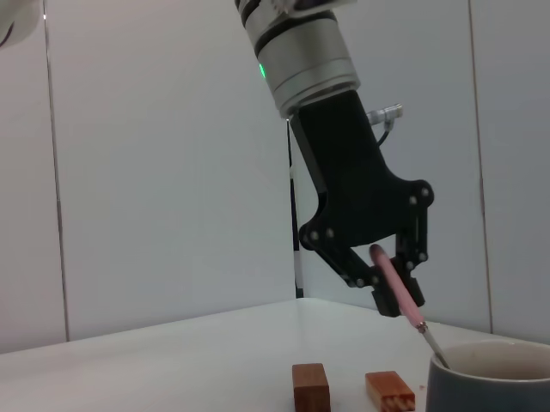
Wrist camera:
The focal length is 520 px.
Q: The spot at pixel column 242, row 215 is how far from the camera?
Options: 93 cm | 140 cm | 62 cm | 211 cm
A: 93 cm
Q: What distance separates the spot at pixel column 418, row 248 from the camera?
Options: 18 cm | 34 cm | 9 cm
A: 34 cm
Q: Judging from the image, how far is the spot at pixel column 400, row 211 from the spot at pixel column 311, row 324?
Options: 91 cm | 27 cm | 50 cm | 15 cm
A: 50 cm
